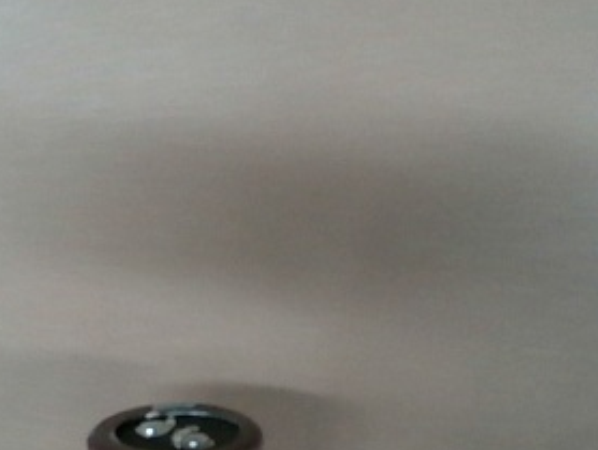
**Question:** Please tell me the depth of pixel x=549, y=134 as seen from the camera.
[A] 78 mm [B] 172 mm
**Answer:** B

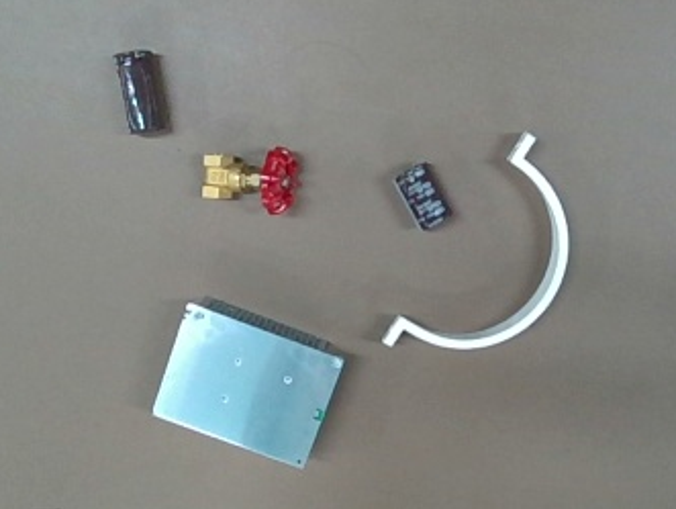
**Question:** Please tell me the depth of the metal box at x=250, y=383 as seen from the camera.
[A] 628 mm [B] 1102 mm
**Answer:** A

